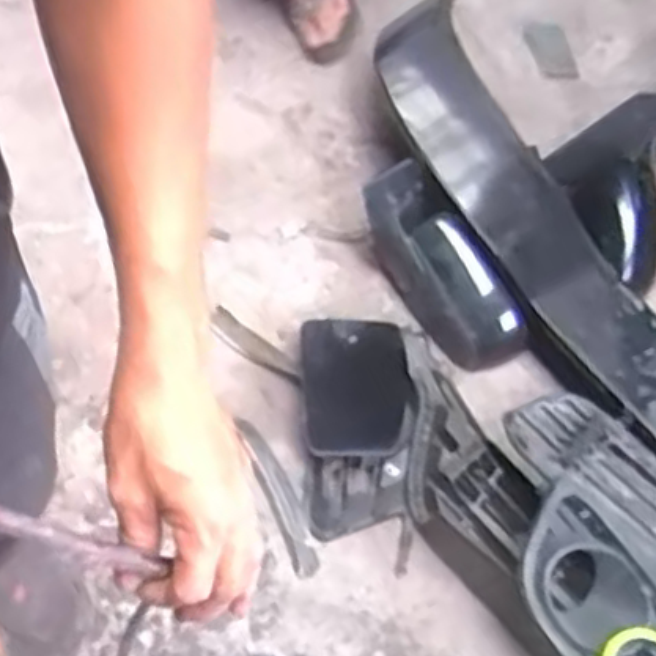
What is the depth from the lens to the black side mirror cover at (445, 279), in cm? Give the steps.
Edges: (379, 174), (502, 365)
Actual size parallel to the image plane ~ 32.4 cm
Size in the image = sqrt((502 - 379)**2 + (365 - 174)**2) = 227 px
Focal length ~ 940 px
Distance = focal length * actual size / size in the image = 940 * 32.4 / 227 = 134.2 cm
